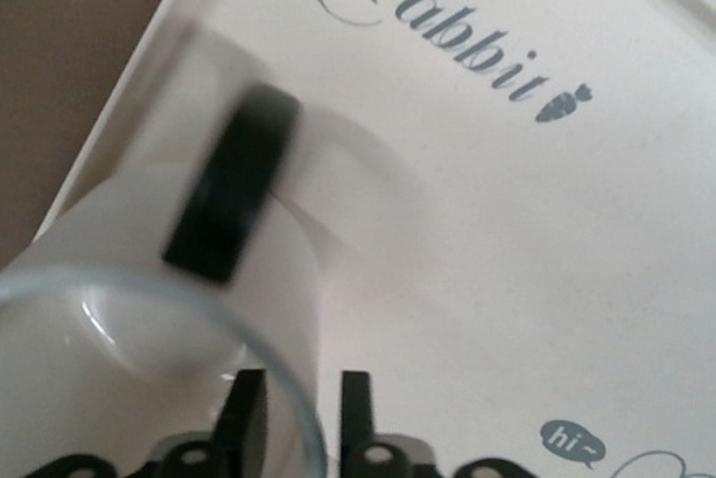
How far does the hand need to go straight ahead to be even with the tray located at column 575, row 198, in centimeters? 4.0cm.
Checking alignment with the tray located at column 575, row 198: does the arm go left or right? Right.
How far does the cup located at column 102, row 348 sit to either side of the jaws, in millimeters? Left by 71mm.
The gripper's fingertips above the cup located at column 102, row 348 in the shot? No.
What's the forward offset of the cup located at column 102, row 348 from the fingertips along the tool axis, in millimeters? 52mm.
